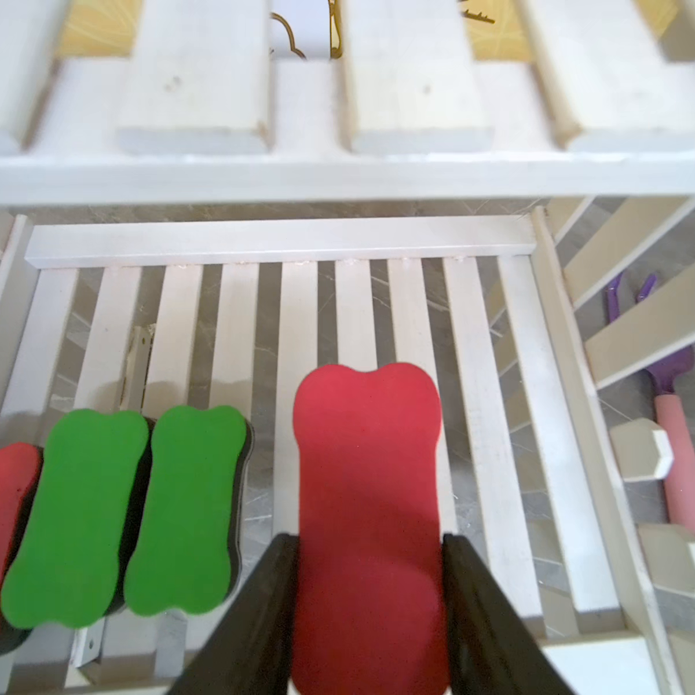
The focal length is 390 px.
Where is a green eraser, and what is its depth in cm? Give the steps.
Pixel: (185, 566)
Endpoints: (144, 507), (238, 515)
Apparent size = √((238 - 144)² + (515 - 507)²) = 94 px
Real size ≈ 3.6 cm
Depth = focal length × real size / apparent size = 390 × 3.6 / 94 = 14.9 cm
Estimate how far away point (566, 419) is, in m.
0.189
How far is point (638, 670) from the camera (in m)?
0.145
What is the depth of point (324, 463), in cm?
9.2
